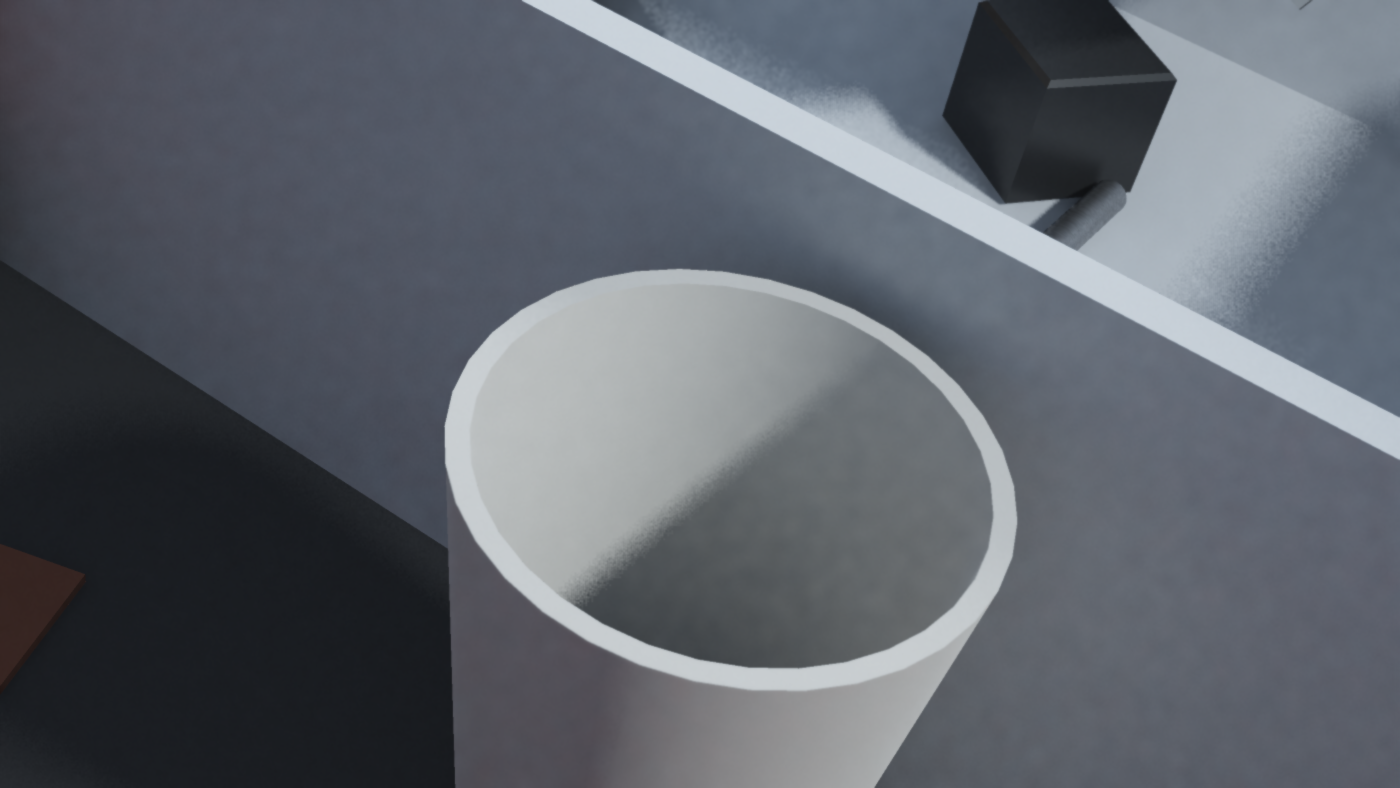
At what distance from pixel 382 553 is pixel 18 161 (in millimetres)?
107

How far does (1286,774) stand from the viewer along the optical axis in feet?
0.85

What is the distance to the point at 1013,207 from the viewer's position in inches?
17.89

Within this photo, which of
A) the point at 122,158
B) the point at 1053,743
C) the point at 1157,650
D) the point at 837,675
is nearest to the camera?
the point at 837,675

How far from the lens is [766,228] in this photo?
262mm

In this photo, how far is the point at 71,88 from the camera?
0.34 meters

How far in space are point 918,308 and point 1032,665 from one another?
61mm

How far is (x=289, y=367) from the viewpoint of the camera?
344 mm

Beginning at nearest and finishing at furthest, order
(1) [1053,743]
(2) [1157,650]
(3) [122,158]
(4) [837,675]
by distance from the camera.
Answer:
(4) [837,675]
(2) [1157,650]
(1) [1053,743]
(3) [122,158]

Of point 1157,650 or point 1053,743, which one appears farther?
point 1053,743

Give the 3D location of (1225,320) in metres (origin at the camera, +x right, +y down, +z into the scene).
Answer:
(0.125, -0.017, 0.436)

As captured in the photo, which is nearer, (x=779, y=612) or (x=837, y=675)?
(x=837, y=675)

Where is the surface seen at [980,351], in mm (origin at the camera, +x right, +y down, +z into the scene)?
(38, -6, 252)

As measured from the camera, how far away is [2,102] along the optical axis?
13.82 inches

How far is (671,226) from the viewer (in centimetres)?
27.2

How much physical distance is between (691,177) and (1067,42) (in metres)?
0.21

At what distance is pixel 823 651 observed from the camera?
0.901ft

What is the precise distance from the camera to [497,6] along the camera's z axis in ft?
0.88

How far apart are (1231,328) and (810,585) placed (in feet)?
0.65

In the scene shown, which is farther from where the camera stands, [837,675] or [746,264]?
[746,264]

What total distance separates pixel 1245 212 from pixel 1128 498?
0.24 meters

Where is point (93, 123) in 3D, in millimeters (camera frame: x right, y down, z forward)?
(-112, -50, 338)

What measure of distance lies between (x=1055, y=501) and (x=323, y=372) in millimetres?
145
